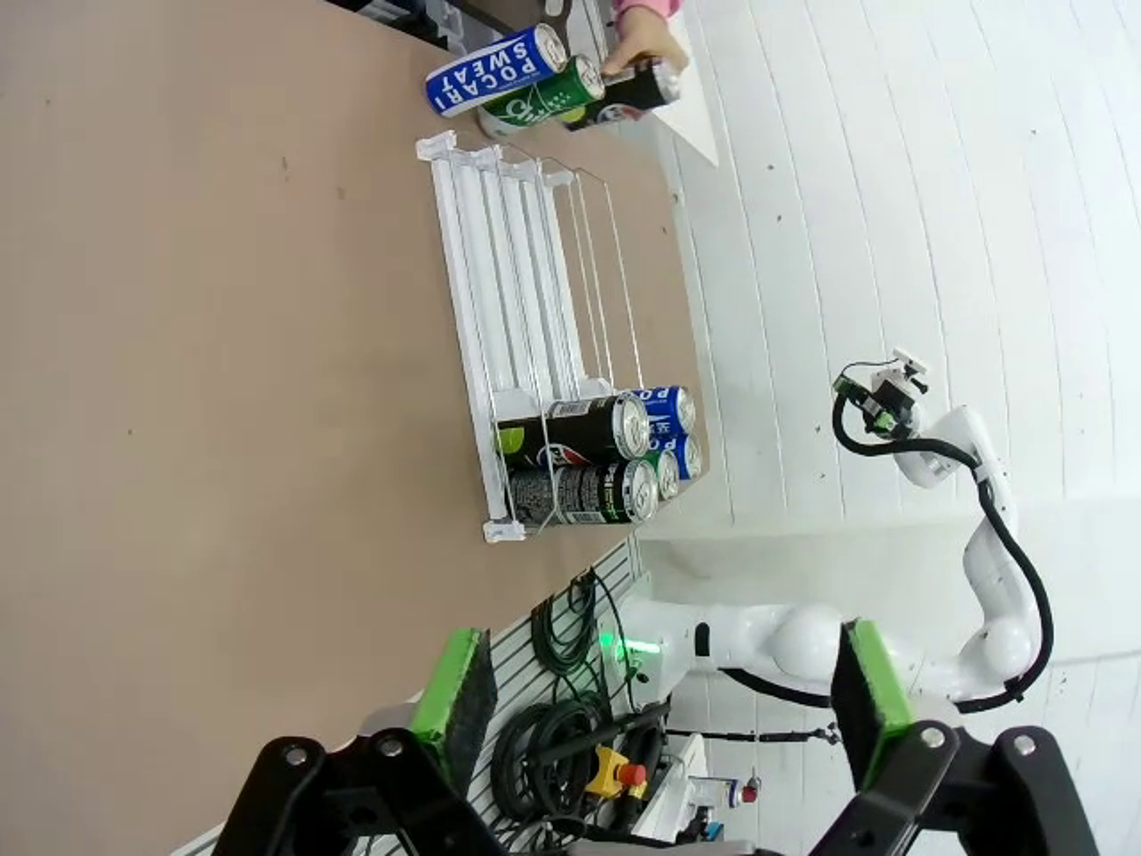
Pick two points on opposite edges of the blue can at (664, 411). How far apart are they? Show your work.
Real size: about 5.1 cm
Edge pixels: (663, 388), (667, 436)
Size in pixels = sqrt((667 - 663)^2 + (436 - 388)^2) = 48 px
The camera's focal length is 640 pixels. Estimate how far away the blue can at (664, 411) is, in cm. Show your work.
Depth = focal length * real size / size in pixels = 640 * 5.1 / 48 = 68.0 cm
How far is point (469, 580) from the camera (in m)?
0.572
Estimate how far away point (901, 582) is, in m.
1.909
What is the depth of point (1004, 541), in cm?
86.9
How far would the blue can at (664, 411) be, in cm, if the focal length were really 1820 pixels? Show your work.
Depth = focal length * real size / size in pixels = 1820 * 5.1 / 48 = 193.4 cm
